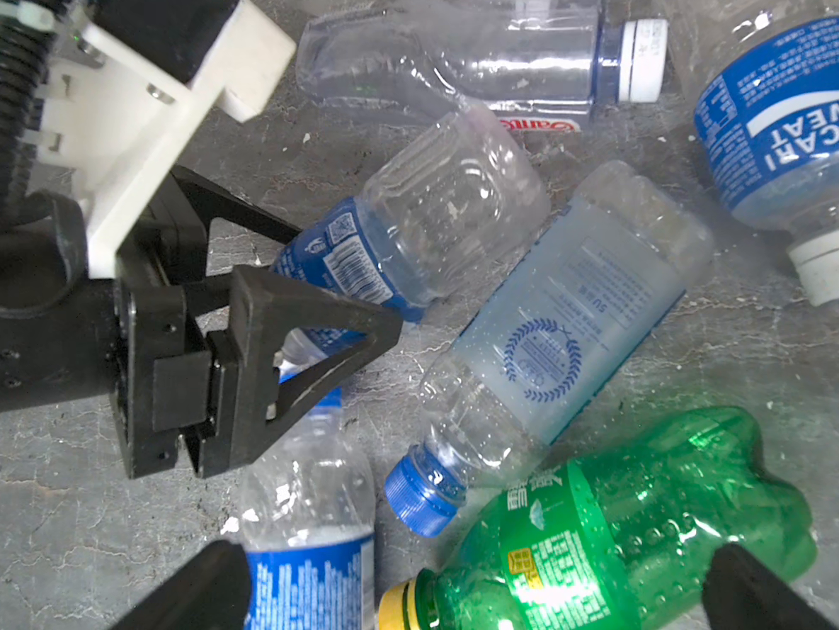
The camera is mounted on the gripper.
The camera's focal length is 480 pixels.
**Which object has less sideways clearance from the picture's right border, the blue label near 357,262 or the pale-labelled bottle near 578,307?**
the pale-labelled bottle

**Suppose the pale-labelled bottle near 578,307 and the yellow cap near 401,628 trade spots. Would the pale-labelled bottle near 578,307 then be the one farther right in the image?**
no

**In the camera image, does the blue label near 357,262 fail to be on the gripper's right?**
yes

